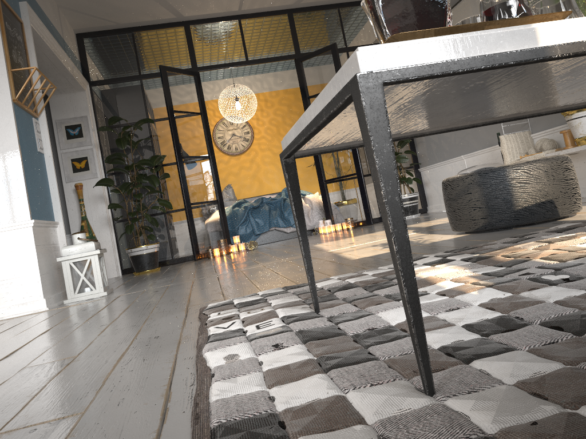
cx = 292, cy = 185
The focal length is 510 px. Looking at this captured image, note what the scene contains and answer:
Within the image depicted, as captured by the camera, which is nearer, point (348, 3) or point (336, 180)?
point (336, 180)

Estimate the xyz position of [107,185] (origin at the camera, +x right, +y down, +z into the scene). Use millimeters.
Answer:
(-1950, 6, 5318)

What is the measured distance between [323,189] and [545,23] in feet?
18.9

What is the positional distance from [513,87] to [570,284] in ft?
1.60

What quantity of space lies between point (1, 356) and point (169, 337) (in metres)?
0.71

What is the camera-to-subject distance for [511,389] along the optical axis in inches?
25.8

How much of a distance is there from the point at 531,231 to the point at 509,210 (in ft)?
0.76

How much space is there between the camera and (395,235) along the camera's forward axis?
694 millimetres

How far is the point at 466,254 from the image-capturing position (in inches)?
75.5

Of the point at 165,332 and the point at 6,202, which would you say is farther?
the point at 6,202

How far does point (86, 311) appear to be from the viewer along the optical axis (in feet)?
9.05

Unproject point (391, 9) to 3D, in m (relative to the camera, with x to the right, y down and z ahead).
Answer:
(0.16, -0.29, 0.83)

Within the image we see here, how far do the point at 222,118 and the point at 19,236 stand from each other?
5979 millimetres

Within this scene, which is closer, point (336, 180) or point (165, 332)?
point (165, 332)

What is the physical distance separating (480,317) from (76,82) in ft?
18.3

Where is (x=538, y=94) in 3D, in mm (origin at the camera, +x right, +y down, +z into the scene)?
(567, -209, 1170)

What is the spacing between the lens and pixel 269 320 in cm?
136

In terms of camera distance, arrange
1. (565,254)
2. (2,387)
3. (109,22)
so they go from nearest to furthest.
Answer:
1. (2,387)
2. (565,254)
3. (109,22)

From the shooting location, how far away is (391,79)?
0.71 meters

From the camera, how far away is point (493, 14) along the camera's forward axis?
32.8 inches

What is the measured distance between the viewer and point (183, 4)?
599 centimetres

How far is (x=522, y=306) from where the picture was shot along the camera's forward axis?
41.0 inches

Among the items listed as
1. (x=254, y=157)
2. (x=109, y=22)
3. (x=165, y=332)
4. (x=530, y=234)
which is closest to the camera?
(x=165, y=332)
